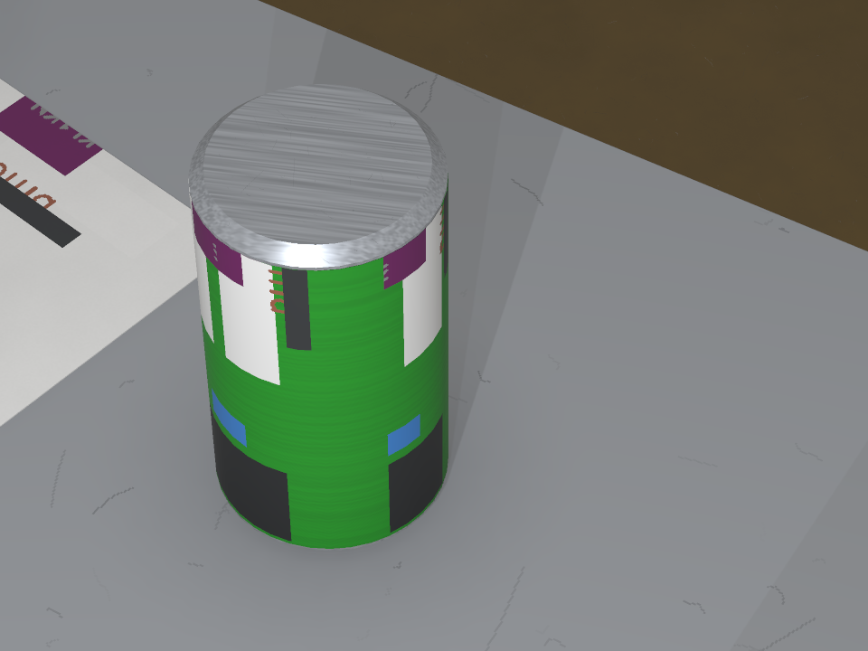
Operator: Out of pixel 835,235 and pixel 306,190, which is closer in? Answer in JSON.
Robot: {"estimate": "pixel 306,190"}
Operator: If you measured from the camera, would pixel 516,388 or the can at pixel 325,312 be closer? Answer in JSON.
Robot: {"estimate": "can at pixel 325,312"}
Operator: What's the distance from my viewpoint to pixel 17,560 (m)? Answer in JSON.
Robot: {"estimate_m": 0.780}
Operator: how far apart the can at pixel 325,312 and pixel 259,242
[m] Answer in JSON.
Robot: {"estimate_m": 0.025}
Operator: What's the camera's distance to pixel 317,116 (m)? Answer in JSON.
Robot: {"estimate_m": 0.722}
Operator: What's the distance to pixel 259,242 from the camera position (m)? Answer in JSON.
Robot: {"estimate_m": 0.694}
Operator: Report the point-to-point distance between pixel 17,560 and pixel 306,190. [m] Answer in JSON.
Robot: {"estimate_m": 0.150}
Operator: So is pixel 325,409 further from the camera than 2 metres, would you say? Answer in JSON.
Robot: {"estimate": false}
